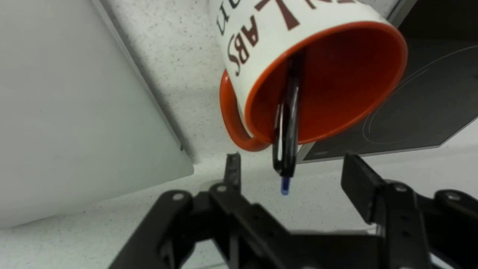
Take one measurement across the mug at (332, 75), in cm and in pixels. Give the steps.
True size ≈ 12.0 cm
Endpoints: (222, 75), (401, 75)
Apparent size = 401 − 222 = 179 px
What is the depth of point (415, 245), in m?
0.080
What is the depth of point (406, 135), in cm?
42.3
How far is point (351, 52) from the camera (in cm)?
15.7
